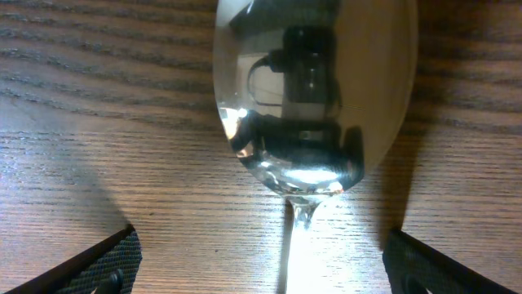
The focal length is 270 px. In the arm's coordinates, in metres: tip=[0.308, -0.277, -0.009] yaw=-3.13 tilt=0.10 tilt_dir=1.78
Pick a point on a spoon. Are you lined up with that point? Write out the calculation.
Spoon: at (316, 57)
Spot straight below the gripper: (258, 239)
Gap right in the picture ~ 0.012 m
Gap up in the picture ~ 0.066 m
Picture right, in the arm's axes = (cos(yaw), sin(yaw)) = (cos(-3.13), sin(-3.13)) = (-1.000, -0.012)
Picture up, in the arm's axes = (-sin(yaw), cos(yaw)) = (0.012, -1.000)
Move = gap right * picture right + gap up * picture up = 0.012 * (-1.000, -0.012) + 0.066 * (0.012, -1.000) = (-0.011, -0.066) m
New position = tip + move = (0.308, -0.277) + (-0.011, -0.066) = (0.297, -0.343) m
Distance to move = sqrt((-0.011)**2 + (-0.066)**2) = 0.067 m
Lined up (within 0.02 m)? 0.067 >= 0.02, so no
